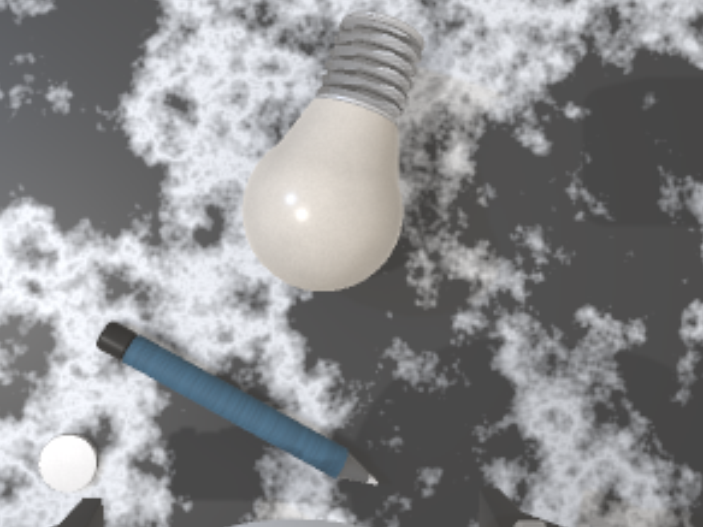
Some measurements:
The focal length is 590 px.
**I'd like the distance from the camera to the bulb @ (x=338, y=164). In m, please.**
0.15

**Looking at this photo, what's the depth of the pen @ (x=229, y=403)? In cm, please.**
18

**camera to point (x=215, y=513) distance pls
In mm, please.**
190

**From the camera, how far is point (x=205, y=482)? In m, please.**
0.19

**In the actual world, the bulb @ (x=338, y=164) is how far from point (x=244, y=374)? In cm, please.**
8

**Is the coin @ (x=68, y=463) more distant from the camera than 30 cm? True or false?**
False

